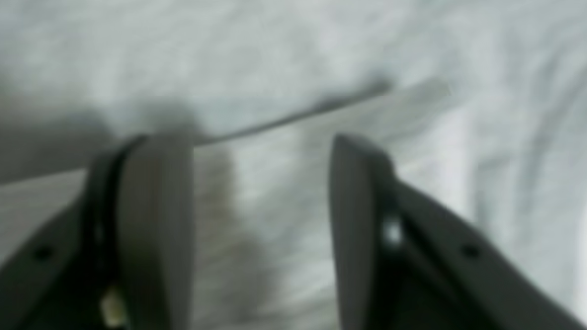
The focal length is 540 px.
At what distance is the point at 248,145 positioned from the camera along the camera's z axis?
0.625 feet

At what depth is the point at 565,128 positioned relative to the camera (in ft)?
0.686

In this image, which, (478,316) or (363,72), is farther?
(363,72)

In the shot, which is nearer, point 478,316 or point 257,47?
point 478,316

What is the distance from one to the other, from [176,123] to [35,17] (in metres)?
0.064

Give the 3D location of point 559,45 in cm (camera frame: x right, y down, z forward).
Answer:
(10.1, -4.5, 21.7)

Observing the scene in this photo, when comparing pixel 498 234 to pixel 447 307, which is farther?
pixel 498 234

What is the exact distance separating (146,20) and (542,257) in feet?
0.545

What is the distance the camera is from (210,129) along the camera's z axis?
0.190 meters

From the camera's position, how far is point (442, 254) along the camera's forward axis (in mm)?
78

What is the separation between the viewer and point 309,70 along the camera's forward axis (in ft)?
0.658

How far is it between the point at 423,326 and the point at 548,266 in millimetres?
139

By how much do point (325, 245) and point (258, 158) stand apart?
0.125 feet

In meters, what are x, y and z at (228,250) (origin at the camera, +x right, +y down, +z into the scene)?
(-0.022, 0.029, 0.178)

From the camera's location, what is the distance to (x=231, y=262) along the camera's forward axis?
0.177m

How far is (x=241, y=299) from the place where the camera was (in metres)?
0.173

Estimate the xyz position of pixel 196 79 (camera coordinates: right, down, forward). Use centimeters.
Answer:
(-3.5, -3.0, 19.4)

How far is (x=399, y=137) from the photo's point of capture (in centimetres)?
19.7

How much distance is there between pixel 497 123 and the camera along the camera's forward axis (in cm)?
20.5

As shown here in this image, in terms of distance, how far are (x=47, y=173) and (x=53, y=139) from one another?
0.012 metres

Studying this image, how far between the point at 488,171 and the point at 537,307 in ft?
0.452
